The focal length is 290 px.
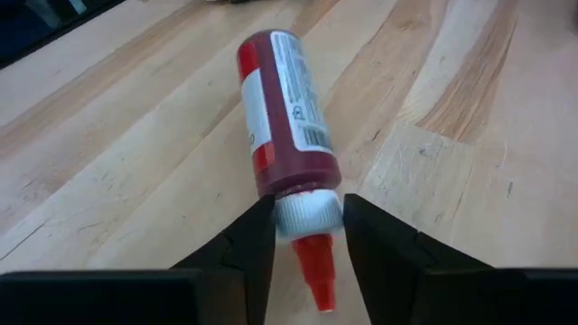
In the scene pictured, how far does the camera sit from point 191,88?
19.2 cm

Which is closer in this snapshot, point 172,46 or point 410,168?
point 410,168

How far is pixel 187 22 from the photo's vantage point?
24.5 cm

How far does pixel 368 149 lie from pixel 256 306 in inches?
4.06

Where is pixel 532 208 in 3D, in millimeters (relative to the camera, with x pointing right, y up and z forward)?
(106, -19, 127)

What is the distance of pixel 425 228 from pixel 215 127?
12.0cm

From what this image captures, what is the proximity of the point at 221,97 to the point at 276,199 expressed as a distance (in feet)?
0.34

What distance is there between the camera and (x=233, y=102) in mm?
181

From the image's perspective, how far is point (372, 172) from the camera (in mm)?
144

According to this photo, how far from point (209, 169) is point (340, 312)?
0.298ft

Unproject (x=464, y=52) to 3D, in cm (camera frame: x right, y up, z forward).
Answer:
(11.7, 7.4, 19.5)

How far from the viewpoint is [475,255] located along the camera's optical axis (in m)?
0.12

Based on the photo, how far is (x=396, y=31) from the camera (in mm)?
215

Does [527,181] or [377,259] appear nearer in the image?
[377,259]

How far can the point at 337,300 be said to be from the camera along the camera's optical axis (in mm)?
111

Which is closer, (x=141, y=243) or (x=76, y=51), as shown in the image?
(x=141, y=243)

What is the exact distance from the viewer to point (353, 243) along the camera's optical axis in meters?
0.10
